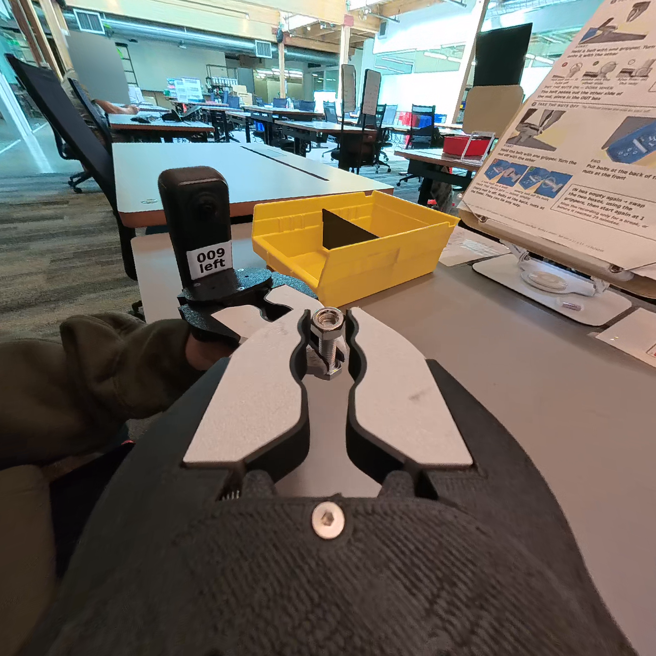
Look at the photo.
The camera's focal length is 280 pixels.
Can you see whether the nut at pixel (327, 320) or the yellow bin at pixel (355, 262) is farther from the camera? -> yellow bin
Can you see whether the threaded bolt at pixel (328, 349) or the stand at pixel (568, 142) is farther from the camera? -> stand
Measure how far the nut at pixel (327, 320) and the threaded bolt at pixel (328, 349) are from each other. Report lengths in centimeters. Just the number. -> 1.6
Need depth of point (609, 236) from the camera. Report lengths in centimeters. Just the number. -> 34.9
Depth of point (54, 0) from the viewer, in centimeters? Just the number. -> 433.4
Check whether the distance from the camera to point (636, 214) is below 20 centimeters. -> No.
